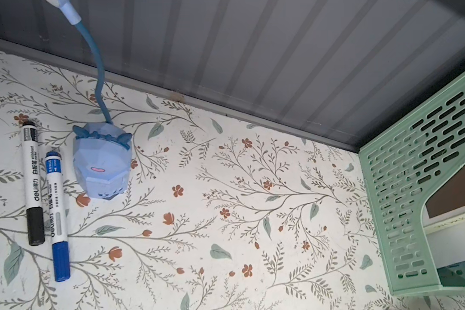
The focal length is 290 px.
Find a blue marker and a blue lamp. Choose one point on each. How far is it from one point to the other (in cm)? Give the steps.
Blue marker: at (54, 159), depth ≈ 34.2 cm
Blue lamp: at (103, 156), depth ≈ 29.3 cm
Offset in the image plane ≈ 8.2 cm
Depth offset = 34.2 − 29.3 = 4.9 cm
Total distance = √(offset in the image plane² + depth offset²) = √(8.2² + 4.9²) = 9.6 cm
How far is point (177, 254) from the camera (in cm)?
36.6
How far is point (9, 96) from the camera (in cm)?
36.5
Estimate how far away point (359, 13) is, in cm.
36.4
